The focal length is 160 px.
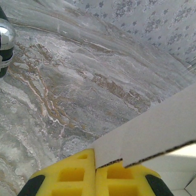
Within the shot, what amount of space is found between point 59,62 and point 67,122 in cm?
8.8

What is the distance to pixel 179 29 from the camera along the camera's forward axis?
19.91 inches

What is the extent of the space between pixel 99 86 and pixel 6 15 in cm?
15.8

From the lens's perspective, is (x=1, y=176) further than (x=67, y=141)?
No

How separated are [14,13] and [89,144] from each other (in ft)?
0.672

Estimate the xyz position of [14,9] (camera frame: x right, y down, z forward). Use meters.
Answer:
(-0.120, -0.127, 0.223)

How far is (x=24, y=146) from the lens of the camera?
136mm

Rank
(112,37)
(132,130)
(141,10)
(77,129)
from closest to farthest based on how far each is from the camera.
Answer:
(132,130), (77,129), (112,37), (141,10)

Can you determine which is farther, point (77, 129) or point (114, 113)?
point (114, 113)

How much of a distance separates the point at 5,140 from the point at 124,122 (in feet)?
0.489

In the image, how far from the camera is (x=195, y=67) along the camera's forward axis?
668mm

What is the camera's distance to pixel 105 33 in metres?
0.345

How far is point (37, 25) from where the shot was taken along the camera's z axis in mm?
233

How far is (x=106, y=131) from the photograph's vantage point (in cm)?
19.9

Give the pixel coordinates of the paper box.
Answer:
[171, 123]

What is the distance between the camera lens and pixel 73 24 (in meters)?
0.291

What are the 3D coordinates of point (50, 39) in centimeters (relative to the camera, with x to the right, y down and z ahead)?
(-7.1, -8.7, 23.3)

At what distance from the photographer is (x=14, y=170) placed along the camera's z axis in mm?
123
